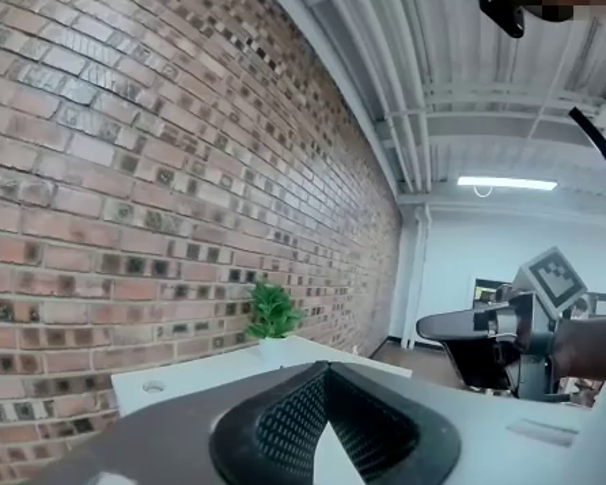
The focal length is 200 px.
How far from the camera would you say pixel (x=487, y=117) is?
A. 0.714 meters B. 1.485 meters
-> B.
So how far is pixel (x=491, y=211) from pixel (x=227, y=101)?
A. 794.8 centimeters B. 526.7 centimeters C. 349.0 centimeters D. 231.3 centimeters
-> C.
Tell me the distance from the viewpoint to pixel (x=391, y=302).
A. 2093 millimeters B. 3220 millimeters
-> B.
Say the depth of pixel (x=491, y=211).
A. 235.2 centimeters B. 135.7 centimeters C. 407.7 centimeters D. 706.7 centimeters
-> A.
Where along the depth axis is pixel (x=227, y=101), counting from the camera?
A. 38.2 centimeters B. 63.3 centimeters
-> B.
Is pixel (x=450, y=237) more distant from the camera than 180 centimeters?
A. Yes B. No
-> A.
